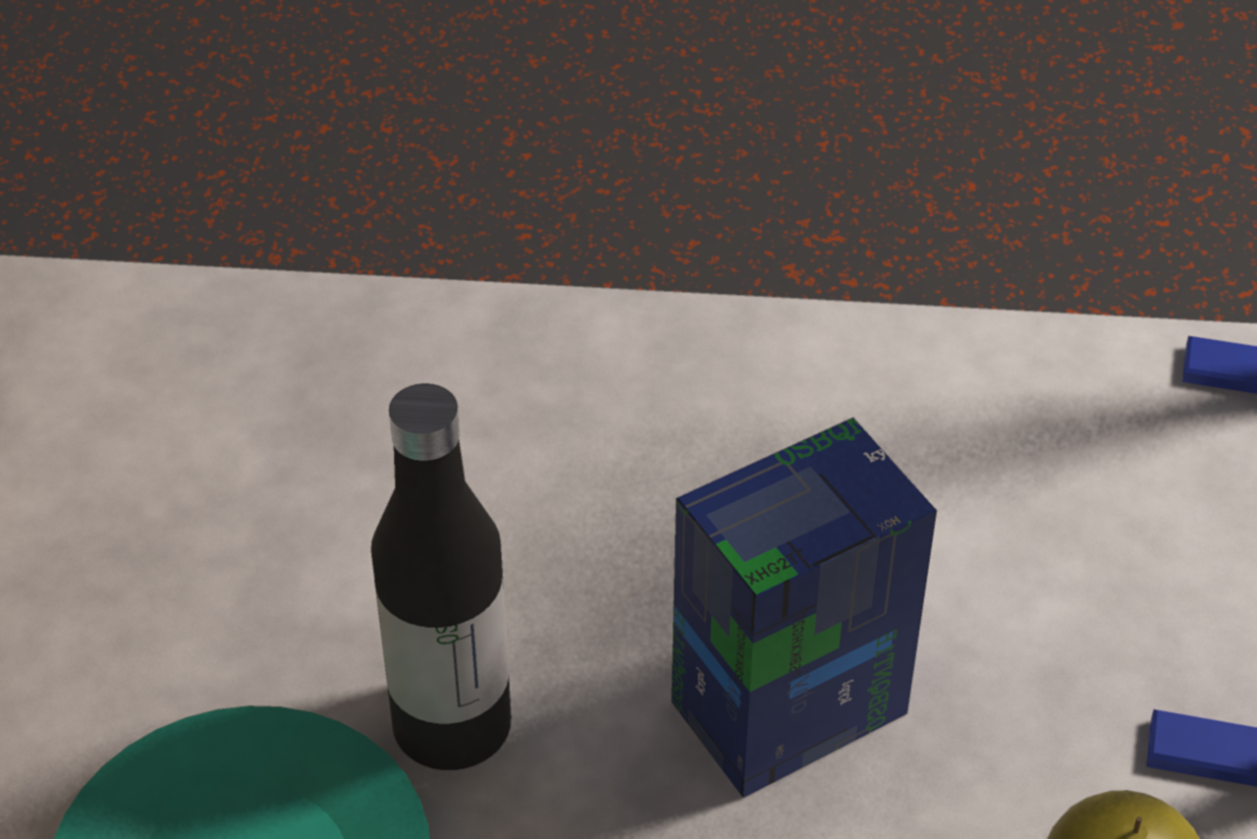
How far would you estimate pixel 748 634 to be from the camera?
42.96 inches

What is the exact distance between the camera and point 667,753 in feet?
3.944

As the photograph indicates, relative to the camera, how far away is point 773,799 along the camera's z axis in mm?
1184

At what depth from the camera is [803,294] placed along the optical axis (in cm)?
229.7

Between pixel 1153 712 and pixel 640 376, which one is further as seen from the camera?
pixel 640 376

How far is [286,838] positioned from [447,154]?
1352 mm

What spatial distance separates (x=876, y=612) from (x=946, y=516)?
18.6 cm

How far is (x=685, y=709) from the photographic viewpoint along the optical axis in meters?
1.207

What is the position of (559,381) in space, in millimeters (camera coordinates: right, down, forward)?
(-39, -21, 1374)

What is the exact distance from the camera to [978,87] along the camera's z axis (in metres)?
2.503

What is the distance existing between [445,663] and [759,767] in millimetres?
164

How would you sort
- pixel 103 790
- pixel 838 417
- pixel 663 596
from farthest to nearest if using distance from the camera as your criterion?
pixel 838 417, pixel 663 596, pixel 103 790

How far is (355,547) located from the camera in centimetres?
129.1

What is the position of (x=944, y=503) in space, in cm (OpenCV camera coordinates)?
(17.1, 4.6, 131.2)

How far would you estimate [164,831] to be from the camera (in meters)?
1.166

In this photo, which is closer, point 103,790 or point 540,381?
point 103,790

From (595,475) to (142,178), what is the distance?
1.209 metres
